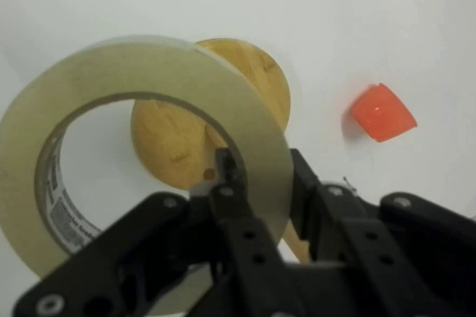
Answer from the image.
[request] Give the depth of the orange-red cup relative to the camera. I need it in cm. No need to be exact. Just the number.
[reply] 40
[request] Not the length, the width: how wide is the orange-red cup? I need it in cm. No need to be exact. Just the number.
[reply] 5
